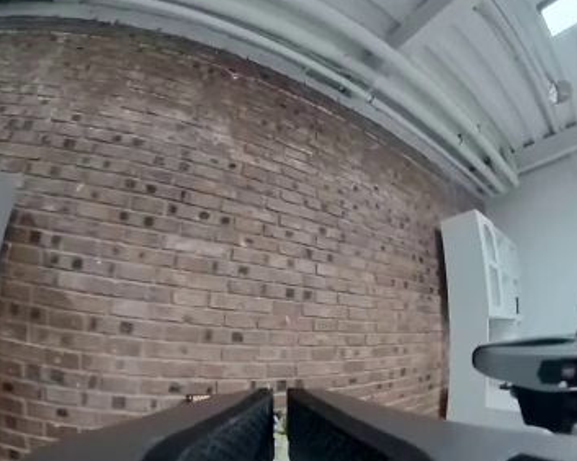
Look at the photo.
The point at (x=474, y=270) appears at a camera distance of 126.1 centimetres.
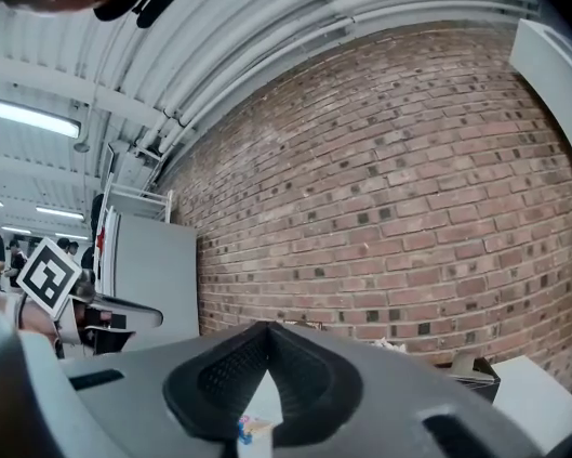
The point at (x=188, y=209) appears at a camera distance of 126.9 centimetres.
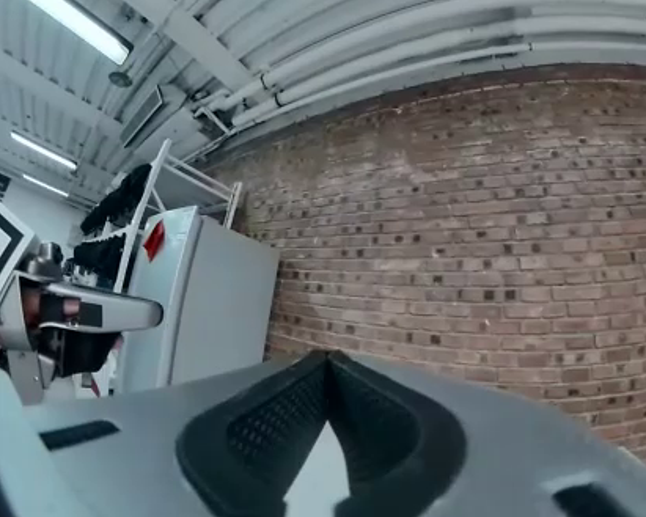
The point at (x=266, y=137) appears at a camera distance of 177.9 centimetres.
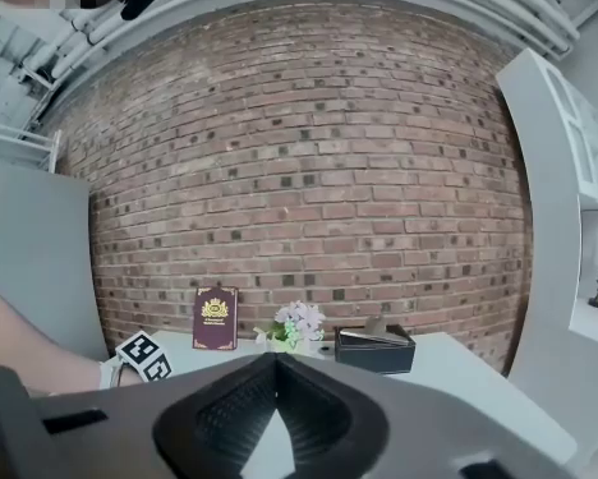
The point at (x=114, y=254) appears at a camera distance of 69.7 centimetres.
